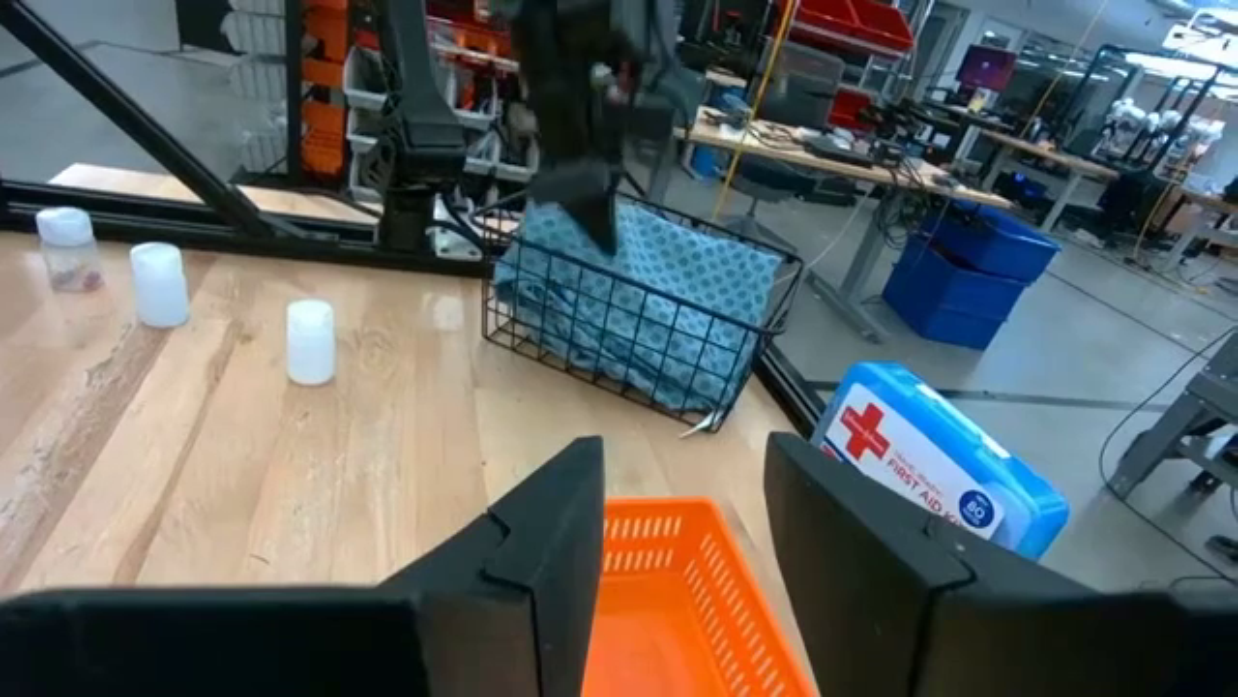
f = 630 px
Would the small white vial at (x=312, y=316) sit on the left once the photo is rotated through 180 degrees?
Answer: No
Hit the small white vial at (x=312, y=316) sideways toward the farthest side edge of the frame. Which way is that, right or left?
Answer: Right
